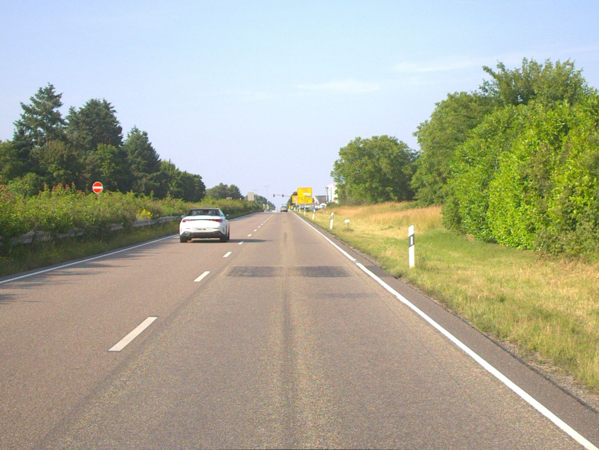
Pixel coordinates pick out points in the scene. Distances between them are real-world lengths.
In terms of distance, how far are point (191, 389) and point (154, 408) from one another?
1055 millimetres

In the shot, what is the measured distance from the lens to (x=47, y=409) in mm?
9403

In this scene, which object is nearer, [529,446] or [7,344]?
[529,446]

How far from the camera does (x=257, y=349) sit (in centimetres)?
1357

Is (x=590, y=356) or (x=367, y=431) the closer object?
(x=367, y=431)

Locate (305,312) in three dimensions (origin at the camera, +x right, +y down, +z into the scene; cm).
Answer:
(8, 122, 1808)

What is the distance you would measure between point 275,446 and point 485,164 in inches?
1483

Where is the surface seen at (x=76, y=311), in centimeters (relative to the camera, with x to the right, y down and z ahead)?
(-315, 120, 1812)

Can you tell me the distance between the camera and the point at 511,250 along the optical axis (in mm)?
38647

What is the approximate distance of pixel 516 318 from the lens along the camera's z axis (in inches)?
681

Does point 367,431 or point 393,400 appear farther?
point 393,400

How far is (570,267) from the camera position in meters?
30.8

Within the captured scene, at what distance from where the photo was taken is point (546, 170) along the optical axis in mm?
35035

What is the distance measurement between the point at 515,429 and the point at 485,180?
117 feet

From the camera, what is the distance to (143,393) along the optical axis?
34.3 feet

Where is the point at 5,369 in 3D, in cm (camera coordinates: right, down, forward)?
(-270, 131, 1178)

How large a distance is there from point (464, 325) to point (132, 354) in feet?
16.9

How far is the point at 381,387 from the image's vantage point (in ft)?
35.8

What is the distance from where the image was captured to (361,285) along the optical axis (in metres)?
24.1

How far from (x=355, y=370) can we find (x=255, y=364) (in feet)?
3.34

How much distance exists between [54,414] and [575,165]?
2540cm

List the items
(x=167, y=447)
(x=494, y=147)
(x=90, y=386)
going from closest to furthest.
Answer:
(x=167, y=447)
(x=90, y=386)
(x=494, y=147)

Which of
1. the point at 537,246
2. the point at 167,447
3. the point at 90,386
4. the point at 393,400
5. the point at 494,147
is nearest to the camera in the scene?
the point at 167,447
